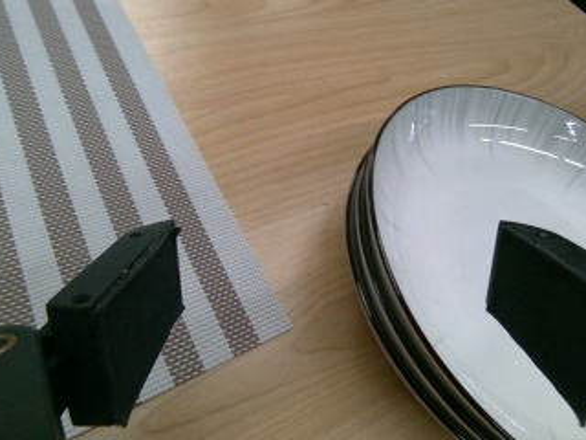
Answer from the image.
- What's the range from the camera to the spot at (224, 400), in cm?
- I'd estimate 14.1 cm.
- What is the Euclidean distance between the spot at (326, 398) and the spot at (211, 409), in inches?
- It's about 1.7 in.
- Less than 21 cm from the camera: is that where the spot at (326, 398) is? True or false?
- true
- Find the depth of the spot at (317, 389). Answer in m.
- It's about 0.150 m away.
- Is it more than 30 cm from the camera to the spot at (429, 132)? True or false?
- false
